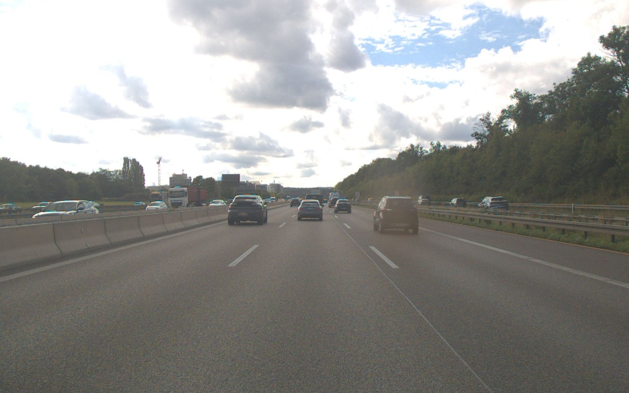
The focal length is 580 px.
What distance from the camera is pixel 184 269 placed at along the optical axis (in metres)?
12.6

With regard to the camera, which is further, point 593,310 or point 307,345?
point 593,310

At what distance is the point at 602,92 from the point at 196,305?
68.1 metres

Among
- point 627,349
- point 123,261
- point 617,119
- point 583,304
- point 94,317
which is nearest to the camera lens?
point 627,349

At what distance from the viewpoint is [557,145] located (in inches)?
2628

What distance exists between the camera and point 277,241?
20.7m

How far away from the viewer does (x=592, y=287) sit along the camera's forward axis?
1015cm

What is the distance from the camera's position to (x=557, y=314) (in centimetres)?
782

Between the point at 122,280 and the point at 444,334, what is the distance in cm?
669

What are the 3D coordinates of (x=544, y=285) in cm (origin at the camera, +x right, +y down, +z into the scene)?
(414, 153, 1040)

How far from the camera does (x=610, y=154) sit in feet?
177

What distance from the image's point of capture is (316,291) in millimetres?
9571

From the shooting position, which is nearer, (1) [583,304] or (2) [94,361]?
(2) [94,361]

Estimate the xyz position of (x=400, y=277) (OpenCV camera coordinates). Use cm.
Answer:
(167, 151, 1135)

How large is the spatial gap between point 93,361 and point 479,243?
53.8ft

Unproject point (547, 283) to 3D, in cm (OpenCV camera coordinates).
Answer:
(428, 152, 1064)

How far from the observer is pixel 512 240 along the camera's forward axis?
2179cm

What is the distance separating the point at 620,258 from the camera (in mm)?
15490

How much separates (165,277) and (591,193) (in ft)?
173

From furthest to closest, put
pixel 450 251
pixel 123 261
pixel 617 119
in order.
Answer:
pixel 617 119 → pixel 450 251 → pixel 123 261

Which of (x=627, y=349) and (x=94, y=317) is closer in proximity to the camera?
(x=627, y=349)

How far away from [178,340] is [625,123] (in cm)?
5121

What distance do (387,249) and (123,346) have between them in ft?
40.9
